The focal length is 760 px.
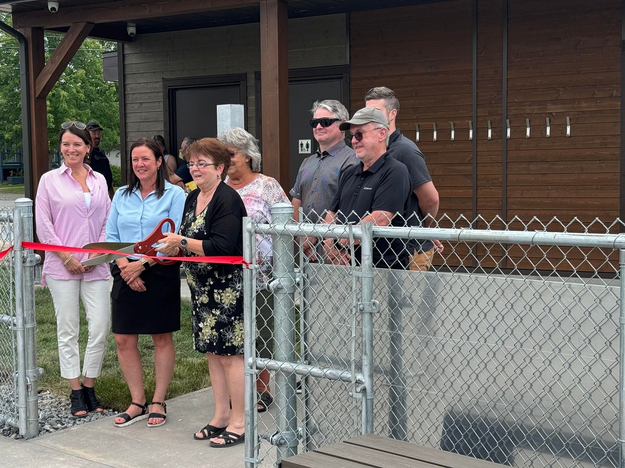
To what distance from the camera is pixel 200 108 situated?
420 inches

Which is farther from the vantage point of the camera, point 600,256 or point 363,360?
point 600,256

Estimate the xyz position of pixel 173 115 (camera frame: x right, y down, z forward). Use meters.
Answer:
(-1.99, -1.70, 10.87)

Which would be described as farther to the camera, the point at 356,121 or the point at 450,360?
the point at 356,121

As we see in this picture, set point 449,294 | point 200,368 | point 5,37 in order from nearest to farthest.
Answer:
point 449,294
point 200,368
point 5,37

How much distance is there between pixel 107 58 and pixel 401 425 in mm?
10590

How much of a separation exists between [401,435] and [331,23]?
7.25 meters

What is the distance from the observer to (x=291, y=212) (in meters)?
3.27

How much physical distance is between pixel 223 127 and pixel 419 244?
3.85 m

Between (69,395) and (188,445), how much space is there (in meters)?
1.40

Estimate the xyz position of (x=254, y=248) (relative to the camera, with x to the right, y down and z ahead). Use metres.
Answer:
(-0.25, 0.06, 3.29)

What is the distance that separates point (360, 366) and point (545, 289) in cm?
93

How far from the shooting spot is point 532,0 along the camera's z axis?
8.16m

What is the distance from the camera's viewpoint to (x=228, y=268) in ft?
13.5

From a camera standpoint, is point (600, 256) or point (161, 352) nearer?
point (161, 352)

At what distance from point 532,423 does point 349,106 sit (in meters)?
7.12

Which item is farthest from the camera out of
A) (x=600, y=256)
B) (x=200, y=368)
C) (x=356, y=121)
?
(x=600, y=256)

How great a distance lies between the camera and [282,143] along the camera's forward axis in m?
7.52

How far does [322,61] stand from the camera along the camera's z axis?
9523mm

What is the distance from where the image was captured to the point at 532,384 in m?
2.62

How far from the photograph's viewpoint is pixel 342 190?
4000mm

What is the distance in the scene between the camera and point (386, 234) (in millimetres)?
2836

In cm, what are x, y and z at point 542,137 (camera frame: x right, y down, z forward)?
(251, -106, 827)
